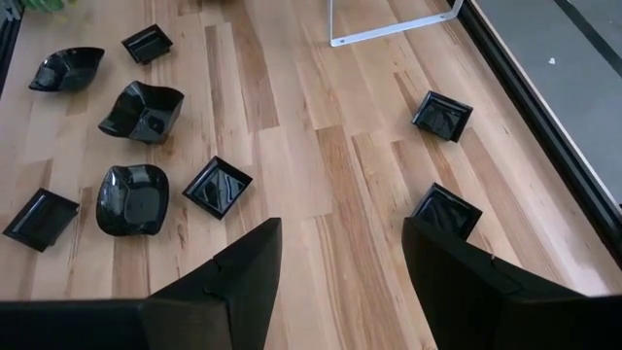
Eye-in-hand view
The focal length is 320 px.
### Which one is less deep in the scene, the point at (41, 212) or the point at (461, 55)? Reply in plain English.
Depth-wise, of the point at (41, 212) and the point at (461, 55), the nearer is the point at (41, 212).

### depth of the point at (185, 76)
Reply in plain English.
The z-distance from the camera to the point at (185, 76) is 47.9 centimeters.

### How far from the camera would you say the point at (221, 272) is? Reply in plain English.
Along the camera's viewing axis, the point at (221, 272) is 6.7 centimeters out.

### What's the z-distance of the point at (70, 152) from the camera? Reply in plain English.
Looking through the camera, the point at (70, 152) is about 42.6 centimeters away.

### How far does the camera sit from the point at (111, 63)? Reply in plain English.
Looking through the camera, the point at (111, 63) is about 49.7 centimeters away.

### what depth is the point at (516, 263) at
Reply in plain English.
From the lens, the point at (516, 263) is about 33.9 centimeters away.

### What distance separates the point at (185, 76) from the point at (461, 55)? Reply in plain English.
The distance of the point at (185, 76) from the point at (461, 55) is about 42.1 centimeters.

